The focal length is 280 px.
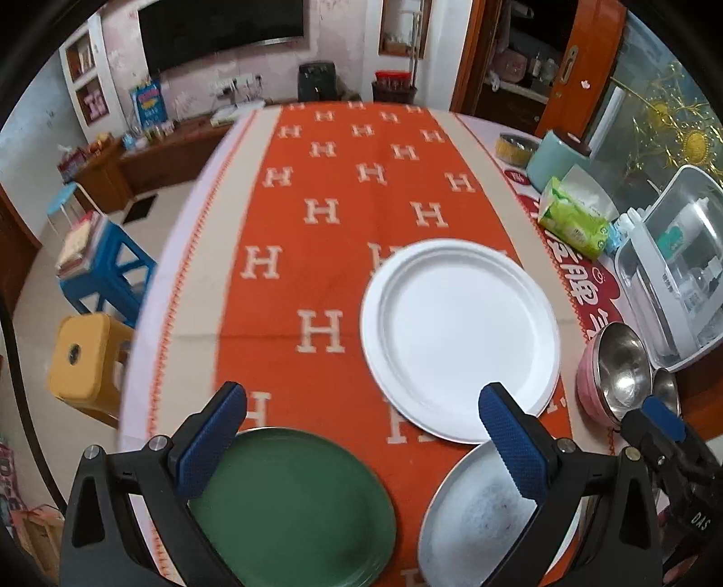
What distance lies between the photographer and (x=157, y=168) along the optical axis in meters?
1.362

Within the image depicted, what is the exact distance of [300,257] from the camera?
0.312 meters

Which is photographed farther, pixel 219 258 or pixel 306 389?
pixel 219 258

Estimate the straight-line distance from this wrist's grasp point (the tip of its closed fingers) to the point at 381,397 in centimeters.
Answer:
12.1

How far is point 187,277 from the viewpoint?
0.290 meters

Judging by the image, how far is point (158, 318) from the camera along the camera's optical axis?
0.858 ft

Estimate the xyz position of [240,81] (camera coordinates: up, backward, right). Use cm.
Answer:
(148.0, -125.9, -78.9)

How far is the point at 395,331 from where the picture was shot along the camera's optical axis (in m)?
0.270

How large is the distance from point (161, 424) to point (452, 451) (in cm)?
28.1

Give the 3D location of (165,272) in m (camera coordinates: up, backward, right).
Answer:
(0.043, -0.293, -0.249)

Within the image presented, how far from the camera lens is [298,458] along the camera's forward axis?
0.202 metres

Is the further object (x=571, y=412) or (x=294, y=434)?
(x=571, y=412)

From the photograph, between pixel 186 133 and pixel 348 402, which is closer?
pixel 348 402

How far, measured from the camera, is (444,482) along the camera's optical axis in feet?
0.582

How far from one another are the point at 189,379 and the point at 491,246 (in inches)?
15.61

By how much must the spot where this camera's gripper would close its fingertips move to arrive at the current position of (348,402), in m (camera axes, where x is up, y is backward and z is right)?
(-0.051, -0.105, -0.010)

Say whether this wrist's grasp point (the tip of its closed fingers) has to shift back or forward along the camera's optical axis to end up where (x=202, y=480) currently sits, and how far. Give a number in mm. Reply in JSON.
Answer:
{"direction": "back", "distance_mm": 63}

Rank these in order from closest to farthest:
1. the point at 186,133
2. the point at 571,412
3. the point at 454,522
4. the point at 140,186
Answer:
1. the point at 454,522
2. the point at 571,412
3. the point at 186,133
4. the point at 140,186

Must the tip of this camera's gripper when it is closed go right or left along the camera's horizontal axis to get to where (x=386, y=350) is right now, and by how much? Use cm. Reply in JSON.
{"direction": "right", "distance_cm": 2.4}

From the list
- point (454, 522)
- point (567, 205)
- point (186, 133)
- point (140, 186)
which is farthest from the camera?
point (140, 186)

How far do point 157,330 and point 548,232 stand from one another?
579mm

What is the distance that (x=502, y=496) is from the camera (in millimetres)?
188

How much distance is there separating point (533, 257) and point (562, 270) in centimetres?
5.9

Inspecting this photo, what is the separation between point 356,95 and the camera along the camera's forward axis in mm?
1426

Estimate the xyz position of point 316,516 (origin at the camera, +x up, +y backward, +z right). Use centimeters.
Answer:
(-17.4, -18.0, -3.6)

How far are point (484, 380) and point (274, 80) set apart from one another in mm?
1995

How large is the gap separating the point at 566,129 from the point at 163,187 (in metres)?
2.270
